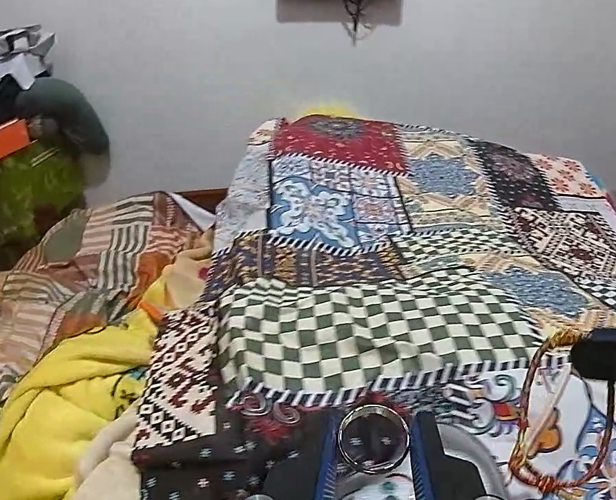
How far is the spot at pixel (x=309, y=400) to the spot at pixel (x=114, y=248)? Give it in centimeters. Answer: approx. 77.1 cm
How far into the scene is the spot at pixel (x=168, y=35), counting from the camera? Give it in centimeters. Answer: approx. 133.6 cm
Estimate the distance between the camera and the spot at pixel (x=43, y=367). Give it in centimeters. Answer: approx. 36.2 cm
What is the depth value of the spot at pixel (x=114, y=248)? Give it in centimeters. Answer: approx. 90.2 cm
Which is farther from the spot the photo was taken from, the spot at pixel (x=175, y=284) or the spot at pixel (x=110, y=72)? Answer: the spot at pixel (x=110, y=72)
how far away is the spot at pixel (x=309, y=400) from the camera in this shot
Give it in centimeters. Answer: approx. 28.3 cm
distance camera the spot at pixel (x=198, y=469)
Give it in centimeters. Answer: approx. 23.9 cm
